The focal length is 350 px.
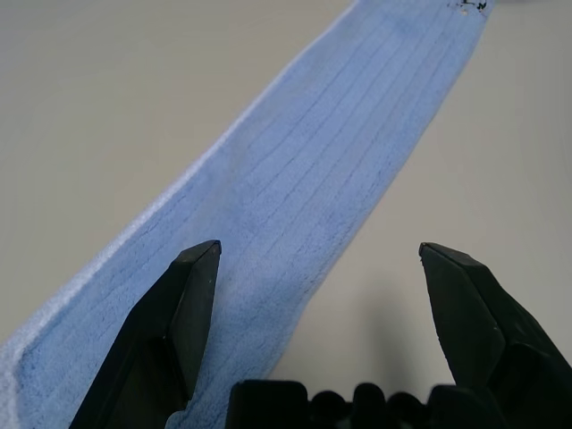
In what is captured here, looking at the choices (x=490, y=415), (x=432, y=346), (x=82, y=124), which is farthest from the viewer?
(x=82, y=124)

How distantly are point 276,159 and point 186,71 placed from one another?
0.372 feet

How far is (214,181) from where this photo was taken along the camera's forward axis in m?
0.190

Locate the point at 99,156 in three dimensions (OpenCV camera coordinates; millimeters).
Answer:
(-113, -36, 211)

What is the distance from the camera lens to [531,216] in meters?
0.168

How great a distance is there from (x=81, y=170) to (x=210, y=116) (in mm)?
83

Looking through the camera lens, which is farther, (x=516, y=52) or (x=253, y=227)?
(x=516, y=52)

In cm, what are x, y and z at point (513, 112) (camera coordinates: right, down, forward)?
(13.6, -6.3, 20.8)

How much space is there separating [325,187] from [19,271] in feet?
0.519

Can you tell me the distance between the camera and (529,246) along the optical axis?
0.160m

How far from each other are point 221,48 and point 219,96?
0.059 m

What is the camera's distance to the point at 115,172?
0.203 m

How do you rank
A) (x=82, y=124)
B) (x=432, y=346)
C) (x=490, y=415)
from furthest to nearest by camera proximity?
(x=82, y=124)
(x=432, y=346)
(x=490, y=415)

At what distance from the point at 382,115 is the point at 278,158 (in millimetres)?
69

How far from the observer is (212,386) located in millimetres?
140

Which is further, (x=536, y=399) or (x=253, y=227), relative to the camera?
(x=253, y=227)

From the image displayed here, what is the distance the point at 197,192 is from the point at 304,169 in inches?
2.30

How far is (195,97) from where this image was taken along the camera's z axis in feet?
0.770

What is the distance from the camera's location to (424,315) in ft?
0.482

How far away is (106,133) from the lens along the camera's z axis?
0.729 feet

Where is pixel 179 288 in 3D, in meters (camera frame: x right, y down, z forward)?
(-0.026, 0.017, 0.086)

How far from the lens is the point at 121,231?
0.178m
